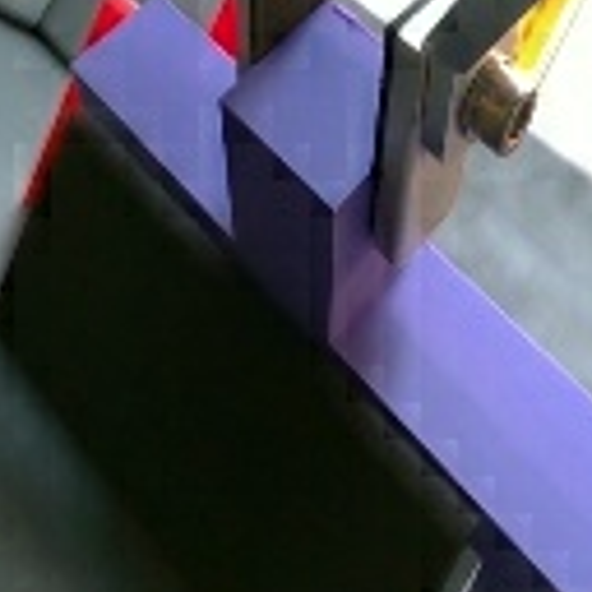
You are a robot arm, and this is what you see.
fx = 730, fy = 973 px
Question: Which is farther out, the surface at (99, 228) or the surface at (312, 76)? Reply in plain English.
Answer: Between the surface at (99, 228) and the surface at (312, 76), the one lying at greater depth is the surface at (99, 228).

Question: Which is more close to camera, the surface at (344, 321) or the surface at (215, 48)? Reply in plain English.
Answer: Out of the surface at (344, 321) and the surface at (215, 48), closest to the camera is the surface at (344, 321).

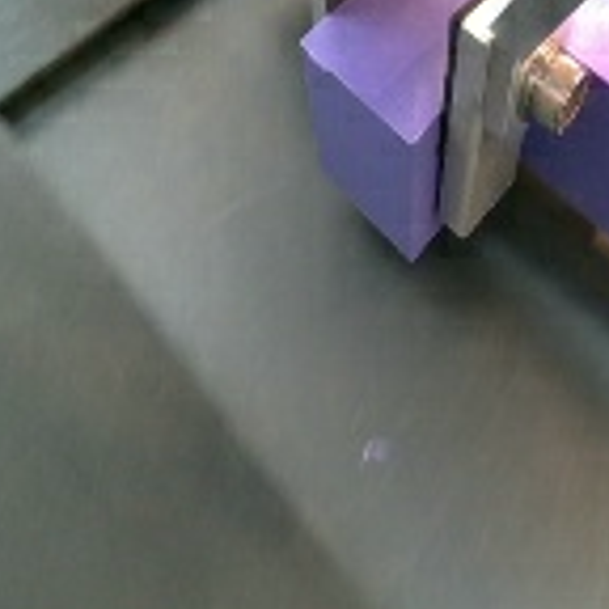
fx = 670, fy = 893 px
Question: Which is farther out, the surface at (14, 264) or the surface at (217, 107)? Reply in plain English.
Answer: Between the surface at (14, 264) and the surface at (217, 107), the one lying at greater depth is the surface at (217, 107).

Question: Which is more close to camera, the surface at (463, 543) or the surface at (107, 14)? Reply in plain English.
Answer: Out of the surface at (463, 543) and the surface at (107, 14), closest to the camera is the surface at (463, 543).

